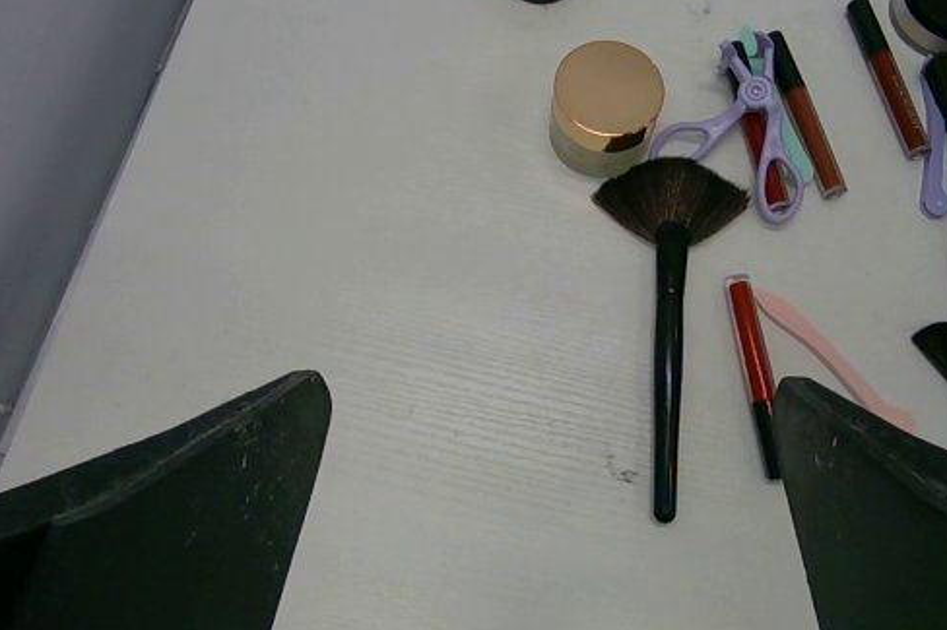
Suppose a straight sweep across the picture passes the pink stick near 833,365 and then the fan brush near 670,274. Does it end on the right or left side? Left
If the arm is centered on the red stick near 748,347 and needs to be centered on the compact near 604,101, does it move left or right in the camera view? Left
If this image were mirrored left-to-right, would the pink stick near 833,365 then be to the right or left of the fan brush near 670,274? Left
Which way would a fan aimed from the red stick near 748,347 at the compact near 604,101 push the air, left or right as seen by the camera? Left
